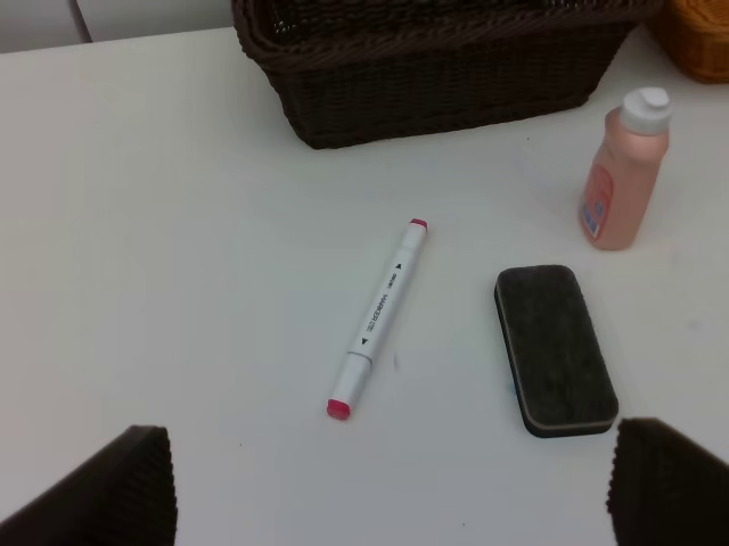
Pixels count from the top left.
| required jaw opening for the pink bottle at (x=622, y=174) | 4.0 cm |
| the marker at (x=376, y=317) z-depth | 45.1 cm |
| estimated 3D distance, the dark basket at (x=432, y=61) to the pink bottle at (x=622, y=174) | 15.6 cm |
